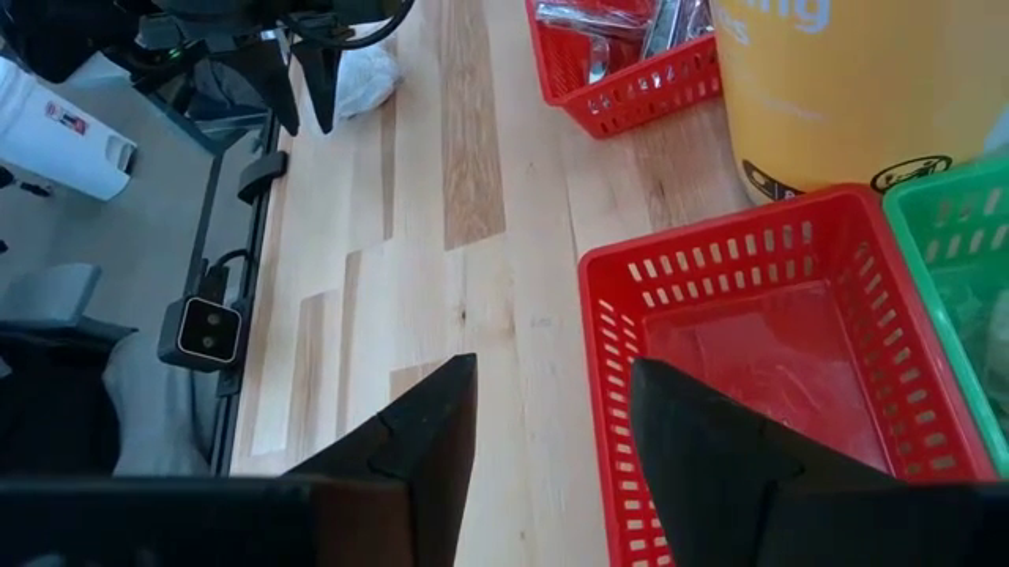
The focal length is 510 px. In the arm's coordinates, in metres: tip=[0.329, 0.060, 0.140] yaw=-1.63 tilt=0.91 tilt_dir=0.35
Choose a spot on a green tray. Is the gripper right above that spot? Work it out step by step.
Green tray: pixel (948, 210)
Going straight down, the gripper lands at: (680, 456)
Gap right in the image: about 0.113 m
Gap up in the image: about 0.076 m
Image right, in the arm's axes = (cos(yaw), sin(yaw)) = (cos(-1.63), sin(-1.63)) = (-0.059, -0.998)
Image up, in the arm's axes = (-sin(yaw), cos(yaw)) = (0.998, -0.059)
Move = gap right * image right + gap up * image up = 0.113 * (-0.059, -0.998) + 0.076 * (0.998, -0.059) = (0.069, -0.117) m
New position = tip + move = (0.329, 0.060) + (0.069, -0.117) = (0.398, -0.057) m
Distance to move = sqrt(0.069^2 + (-0.117)^2) = 0.136 m
Lined up (within 0.02 m)? 0.136 >= 0.02, so no
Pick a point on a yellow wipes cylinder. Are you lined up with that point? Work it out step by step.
Yellow wipes cylinder: pixel (867, 79)
Going straight down, the gripper lands at: (680, 456)
Gap right in the image: about 0.082 m
Gap up in the image: about 0.083 m
Image right, in the arm's axes = (cos(yaw), sin(yaw)) = (cos(-1.63), sin(-1.63)) = (-0.059, -0.998)
Image up, in the arm's axes = (-sin(yaw), cos(yaw)) = (0.998, -0.059)
Move = gap right * image right + gap up * image up = 0.082 * (-0.059, -0.998) + 0.083 * (0.998, -0.059) = (0.078, -0.087) m
New position = tip + move = (0.329, 0.060) + (0.078, -0.087) = (0.407, -0.027) m
Distance to move = sqrt(0.078^2 + (-0.087)^2) = 0.117 m
Lined up (within 0.02 m)? 0.117 >= 0.02, so no
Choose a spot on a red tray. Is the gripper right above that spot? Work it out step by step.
Red tray: pixel (762, 296)
Going straight down, the gripper lands at: (680, 456)
Gap right in the image: about 0.047 m
Gap up in the image: about 0.070 m
Image right, in the arm's axes = (cos(yaw), sin(yaw)) = (cos(-1.63), sin(-1.63)) = (-0.059, -0.998)
Image up, in the arm's axes = (-sin(yaw), cos(yaw)) = (0.998, -0.059)
Move = gap right * image right + gap up * image up = 0.047 * (-0.059, -0.998) + 0.070 * (0.998, -0.059) = (0.067, -0.051) m
New position = tip + move = (0.329, 0.060) + (0.067, -0.051) = (0.396, 0.009) m
Distance to move = sqrt(0.067^2 + (-0.051)^2) = 0.084 m
Lined up (within 0.02 m)? 0.084 >= 0.02, so no
